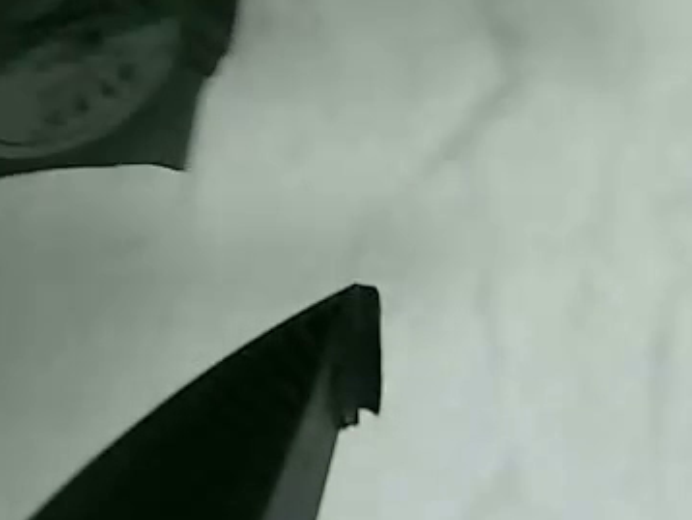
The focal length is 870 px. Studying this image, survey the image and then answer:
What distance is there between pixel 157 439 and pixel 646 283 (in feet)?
0.35

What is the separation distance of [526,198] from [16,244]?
98mm

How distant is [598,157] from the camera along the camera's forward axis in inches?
6.47

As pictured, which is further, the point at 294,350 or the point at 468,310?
the point at 468,310

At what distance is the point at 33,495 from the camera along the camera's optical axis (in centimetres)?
18.7

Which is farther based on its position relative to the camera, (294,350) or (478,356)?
(478,356)

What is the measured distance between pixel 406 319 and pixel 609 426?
0.05m

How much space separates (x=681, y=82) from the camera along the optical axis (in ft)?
0.53

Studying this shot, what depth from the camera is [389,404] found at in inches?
7.01

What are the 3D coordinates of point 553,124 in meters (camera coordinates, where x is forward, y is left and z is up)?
(0.163, -0.040, 0.026)

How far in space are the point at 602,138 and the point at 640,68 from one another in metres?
0.01

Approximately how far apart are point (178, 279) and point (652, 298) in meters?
0.09

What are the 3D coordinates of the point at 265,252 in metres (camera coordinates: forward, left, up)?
(0.171, 0.015, 0.002)

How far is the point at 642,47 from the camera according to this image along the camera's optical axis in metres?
0.16

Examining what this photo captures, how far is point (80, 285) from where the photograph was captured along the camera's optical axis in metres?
0.17

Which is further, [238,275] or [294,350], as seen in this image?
[238,275]

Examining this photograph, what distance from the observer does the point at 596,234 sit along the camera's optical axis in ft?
0.55

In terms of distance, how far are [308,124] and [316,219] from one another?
18 millimetres

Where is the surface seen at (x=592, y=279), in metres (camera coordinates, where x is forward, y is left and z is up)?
(0.170, -0.049, -0.004)

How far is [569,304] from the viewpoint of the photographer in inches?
6.76

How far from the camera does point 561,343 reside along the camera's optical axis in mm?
174
